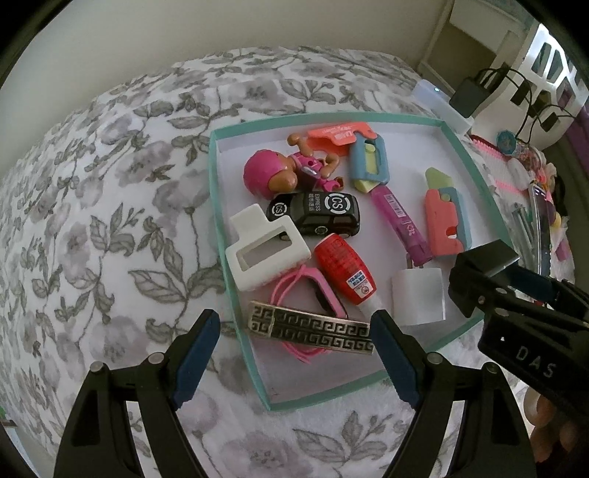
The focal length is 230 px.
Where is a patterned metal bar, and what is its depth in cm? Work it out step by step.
Location: (313, 328)
Opposite edges: (308, 346), (314, 313)
Apparent span = sqrt((314 - 308)^2 + (346 - 313)^2) = 34 px
Physical span: about 2.0 cm
Depth = focal length * physical span / apparent span = 230 * 2.0 / 34 = 13.5 cm
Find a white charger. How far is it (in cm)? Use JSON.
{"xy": [418, 296], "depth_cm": 14.5}
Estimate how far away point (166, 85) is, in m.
0.249
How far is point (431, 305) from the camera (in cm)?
14.6
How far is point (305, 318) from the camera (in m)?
0.132
